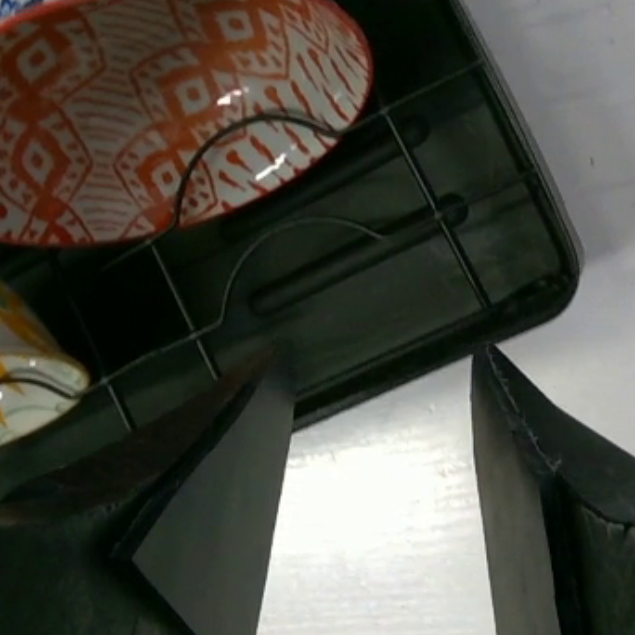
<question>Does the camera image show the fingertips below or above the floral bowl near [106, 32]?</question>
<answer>below</answer>
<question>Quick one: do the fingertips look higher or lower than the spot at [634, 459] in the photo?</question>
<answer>higher</answer>
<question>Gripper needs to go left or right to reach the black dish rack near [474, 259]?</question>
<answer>right</answer>
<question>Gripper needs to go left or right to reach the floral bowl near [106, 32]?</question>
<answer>left</answer>
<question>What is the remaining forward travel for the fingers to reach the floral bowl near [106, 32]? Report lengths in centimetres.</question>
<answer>10.1</answer>
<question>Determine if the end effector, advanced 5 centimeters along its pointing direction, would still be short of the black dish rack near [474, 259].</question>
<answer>yes</answer>
